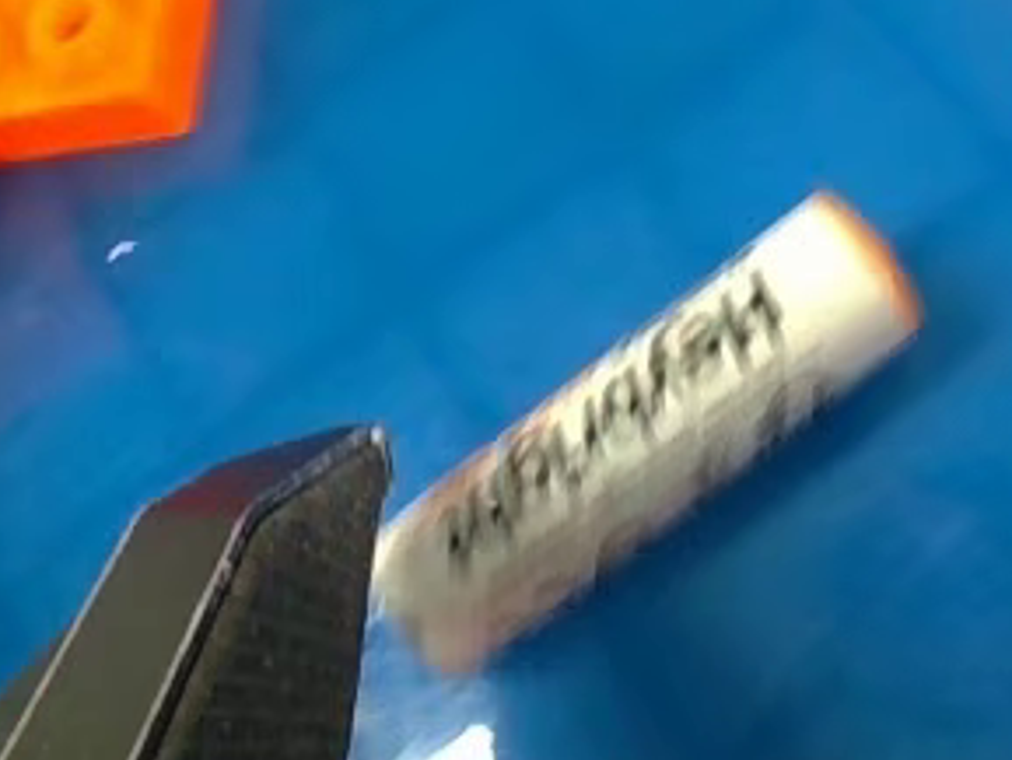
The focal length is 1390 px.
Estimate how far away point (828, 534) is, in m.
0.114
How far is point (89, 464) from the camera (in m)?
0.142
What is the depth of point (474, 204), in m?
0.140
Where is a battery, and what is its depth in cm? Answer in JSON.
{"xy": [807, 313], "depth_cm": 11.0}
